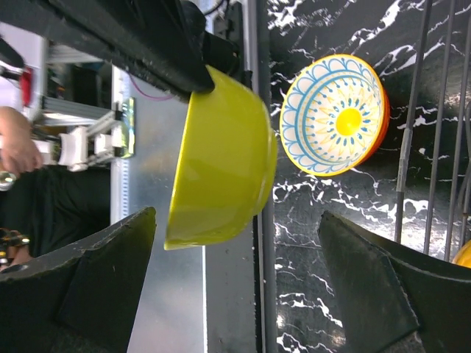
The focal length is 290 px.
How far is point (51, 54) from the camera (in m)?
2.187
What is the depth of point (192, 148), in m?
0.124
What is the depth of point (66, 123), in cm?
208.9
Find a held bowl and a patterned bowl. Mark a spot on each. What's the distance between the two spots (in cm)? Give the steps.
Held bowl: at (221, 158), depth ≈ 13.0 cm
Patterned bowl: at (335, 125), depth ≈ 33.3 cm
Gap across the image ≈ 13.1 cm
Depth gap = 33.3 - 13.0 = 20.3 cm
Distance = √(gap across the image² + depth gap²) = √(13.1² + 20.3²) = 24.2 cm
